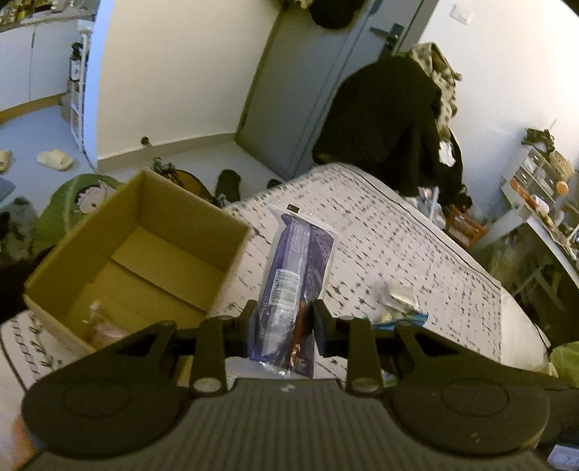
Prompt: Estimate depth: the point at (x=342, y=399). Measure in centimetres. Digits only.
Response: 5.4

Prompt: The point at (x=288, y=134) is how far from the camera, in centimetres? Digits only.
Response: 139.5

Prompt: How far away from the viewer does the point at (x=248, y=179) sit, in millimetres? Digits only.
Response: 1377

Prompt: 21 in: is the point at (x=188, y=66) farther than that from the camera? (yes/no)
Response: Yes.

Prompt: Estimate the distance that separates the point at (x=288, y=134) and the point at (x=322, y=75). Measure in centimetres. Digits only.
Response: 37.9

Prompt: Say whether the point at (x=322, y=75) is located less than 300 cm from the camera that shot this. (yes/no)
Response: Yes.

